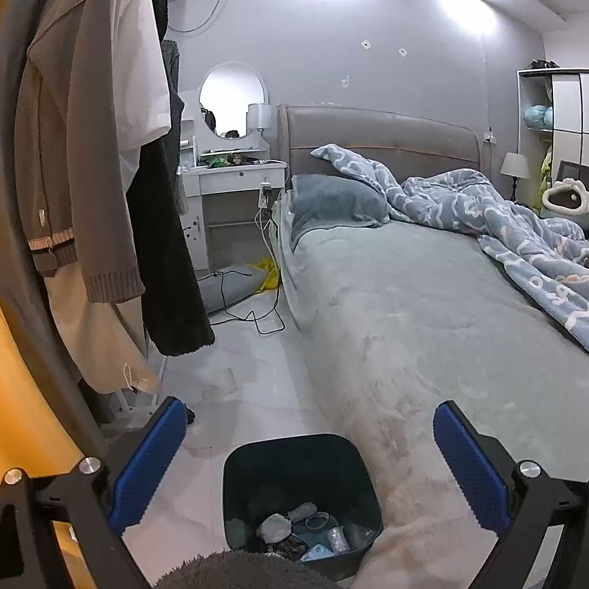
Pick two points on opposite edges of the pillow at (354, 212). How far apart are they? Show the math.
True span: about 39.0 cm
Endpoints: (293, 212), (388, 212)
Apparent span = 388 - 293 = 95 px
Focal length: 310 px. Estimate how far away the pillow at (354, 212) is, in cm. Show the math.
Distance = focal length * true span / apparent span = 310 * 39.0 / 95 = 127.3 cm
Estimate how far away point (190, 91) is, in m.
1.468
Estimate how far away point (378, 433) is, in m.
0.391
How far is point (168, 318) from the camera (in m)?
0.665
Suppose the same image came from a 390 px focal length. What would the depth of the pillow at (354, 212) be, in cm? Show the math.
Distance = focal length * true span / apparent span = 390 * 39.0 / 95 = 160.1 cm
